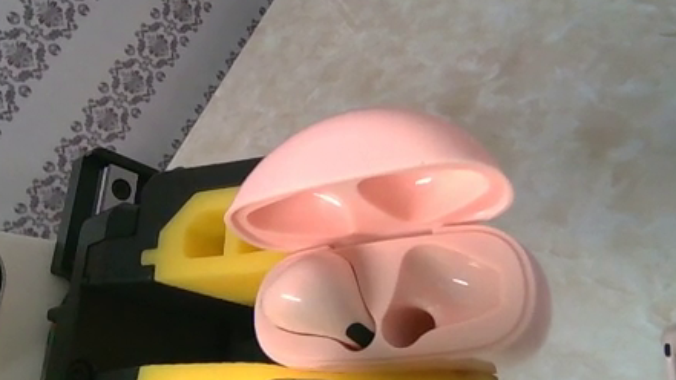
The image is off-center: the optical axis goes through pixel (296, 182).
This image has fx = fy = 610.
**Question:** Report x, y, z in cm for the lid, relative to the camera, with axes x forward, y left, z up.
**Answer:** (8.9, -1.1, 0.1)

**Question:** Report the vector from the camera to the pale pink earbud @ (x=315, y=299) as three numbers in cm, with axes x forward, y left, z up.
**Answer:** (10.1, -0.3, -2.0)

